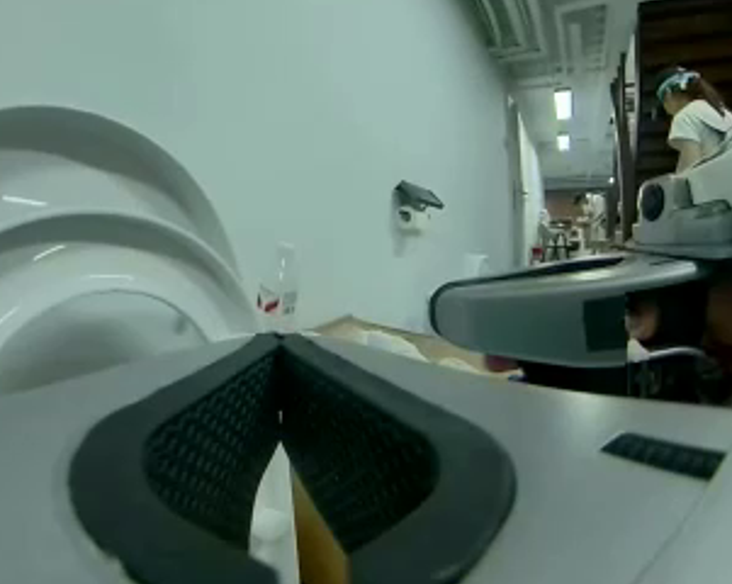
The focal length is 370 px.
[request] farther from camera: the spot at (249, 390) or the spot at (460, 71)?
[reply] the spot at (460, 71)
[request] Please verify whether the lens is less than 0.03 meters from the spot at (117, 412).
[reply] nope
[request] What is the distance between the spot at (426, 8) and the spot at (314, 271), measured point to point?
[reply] about 1.518 meters
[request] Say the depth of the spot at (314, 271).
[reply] about 0.892 meters
